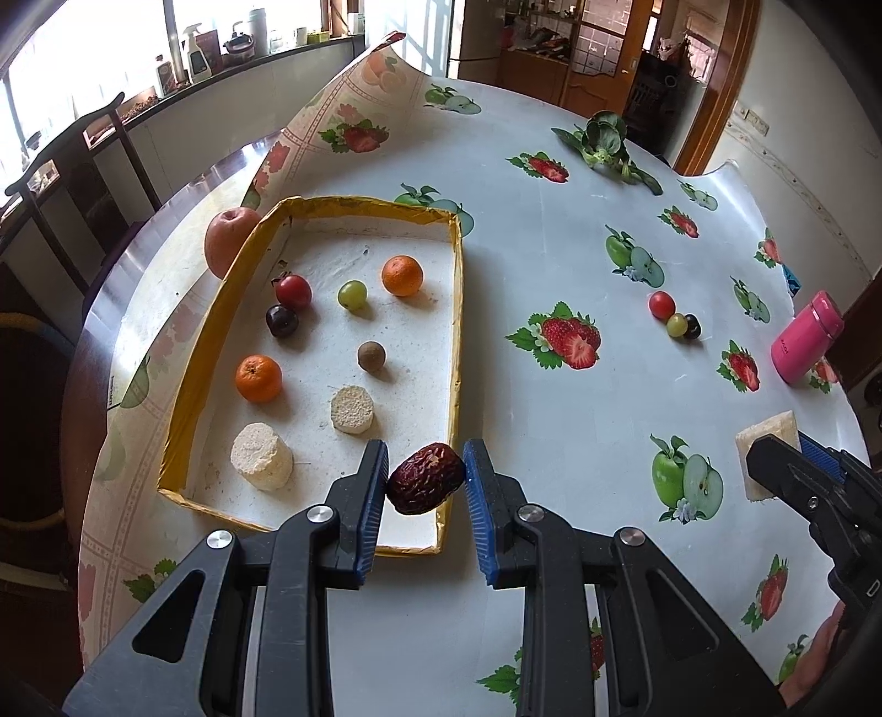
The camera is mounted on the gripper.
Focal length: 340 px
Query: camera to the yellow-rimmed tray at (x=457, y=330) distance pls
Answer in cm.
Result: 23.7 centimetres
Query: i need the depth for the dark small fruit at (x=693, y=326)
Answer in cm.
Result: 28.3 centimetres
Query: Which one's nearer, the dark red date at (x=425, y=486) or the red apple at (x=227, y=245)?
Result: the dark red date
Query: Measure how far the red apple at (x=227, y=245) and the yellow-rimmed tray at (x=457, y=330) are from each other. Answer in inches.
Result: 8.8 inches
